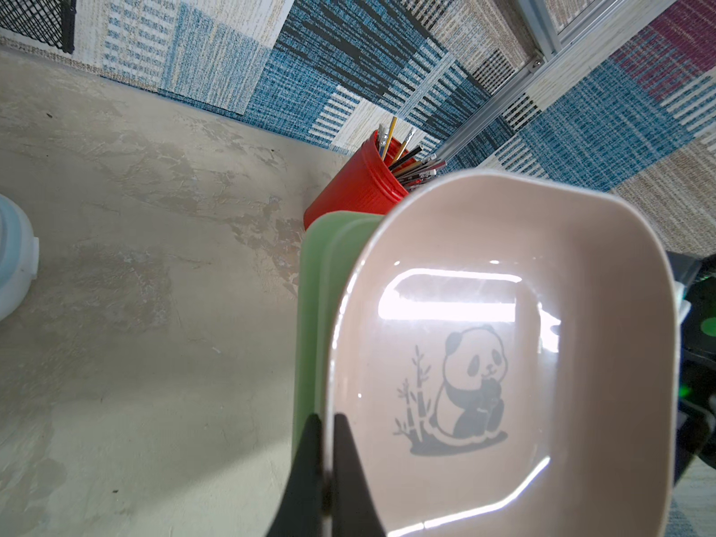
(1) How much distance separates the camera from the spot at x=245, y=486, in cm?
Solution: 23.7 cm
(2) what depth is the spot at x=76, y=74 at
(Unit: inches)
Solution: 12.0 in
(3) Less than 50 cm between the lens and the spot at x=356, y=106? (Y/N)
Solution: N
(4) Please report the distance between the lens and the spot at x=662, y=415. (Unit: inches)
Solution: 5.2 in
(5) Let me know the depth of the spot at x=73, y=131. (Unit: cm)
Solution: 27.3 cm
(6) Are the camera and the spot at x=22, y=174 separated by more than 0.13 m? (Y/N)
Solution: Y
